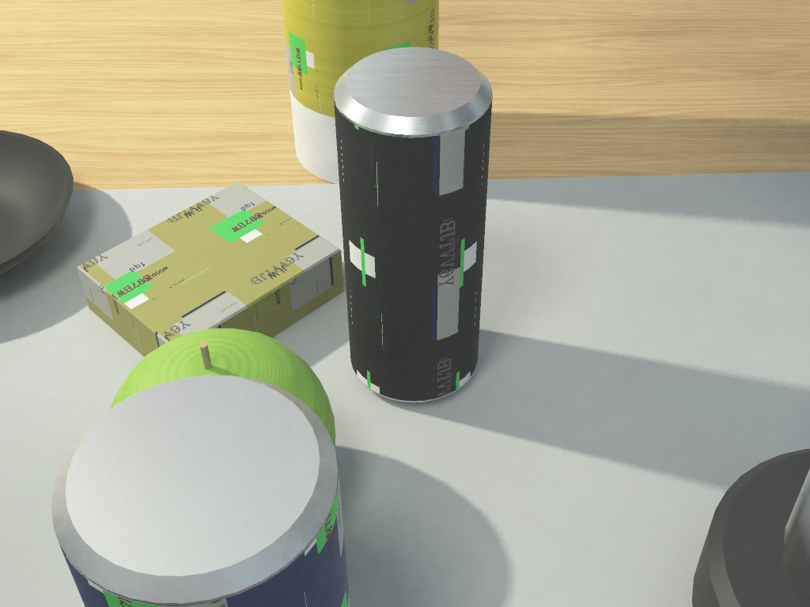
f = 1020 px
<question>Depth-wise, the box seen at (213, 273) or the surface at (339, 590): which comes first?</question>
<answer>the surface at (339, 590)</answer>
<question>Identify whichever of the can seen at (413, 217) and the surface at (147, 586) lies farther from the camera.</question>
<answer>the can seen at (413, 217)</answer>
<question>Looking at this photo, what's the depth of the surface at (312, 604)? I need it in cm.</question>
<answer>24.0 cm</answer>
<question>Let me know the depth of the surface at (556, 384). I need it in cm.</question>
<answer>42.0 cm</answer>
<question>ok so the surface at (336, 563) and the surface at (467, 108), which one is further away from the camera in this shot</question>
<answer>the surface at (467, 108)</answer>
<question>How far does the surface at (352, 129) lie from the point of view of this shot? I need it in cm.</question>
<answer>33.2 cm</answer>
